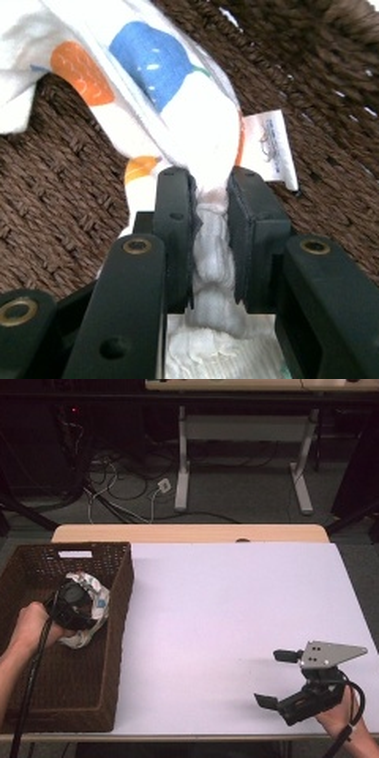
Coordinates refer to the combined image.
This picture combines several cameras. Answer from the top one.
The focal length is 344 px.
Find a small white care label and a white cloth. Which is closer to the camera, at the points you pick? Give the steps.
Small white care label: at (269, 150), depth: about 12.7 cm
White cloth: at (163, 71), depth: about 9.2 cm
Compare the depths: 9.2 < 12.7
Closer: white cloth
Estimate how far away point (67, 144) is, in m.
0.15
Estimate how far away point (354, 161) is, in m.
0.14
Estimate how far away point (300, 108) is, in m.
0.14
